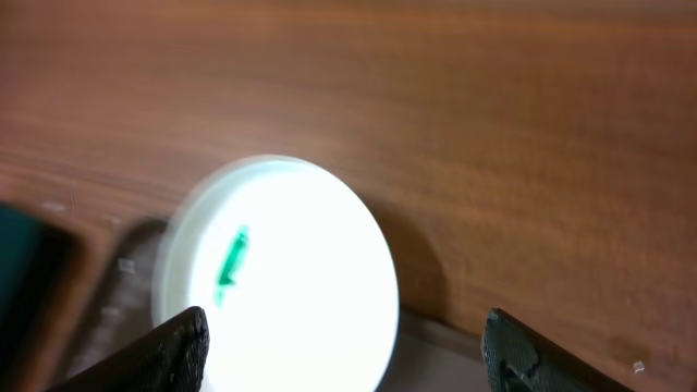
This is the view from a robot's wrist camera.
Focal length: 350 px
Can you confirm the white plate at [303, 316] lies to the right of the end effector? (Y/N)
N
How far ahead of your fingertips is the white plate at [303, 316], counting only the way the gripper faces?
Looks like 5.4 in.
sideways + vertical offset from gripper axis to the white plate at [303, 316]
The gripper should go 1.3 in left and 5.0 in down.
